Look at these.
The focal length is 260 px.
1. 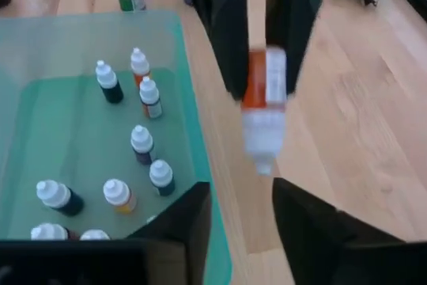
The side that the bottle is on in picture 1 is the left.
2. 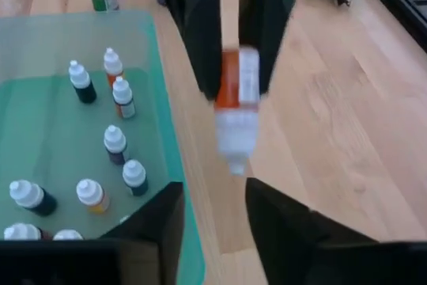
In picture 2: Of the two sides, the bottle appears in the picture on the left.
